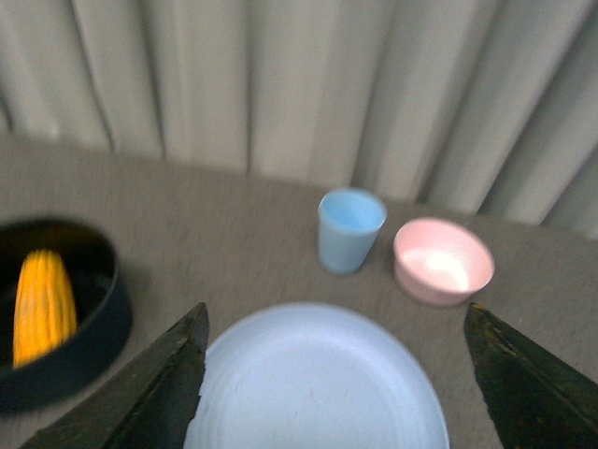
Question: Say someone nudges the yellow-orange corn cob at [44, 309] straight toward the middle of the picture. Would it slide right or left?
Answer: Right

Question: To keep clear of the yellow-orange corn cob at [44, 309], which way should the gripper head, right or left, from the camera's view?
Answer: Right

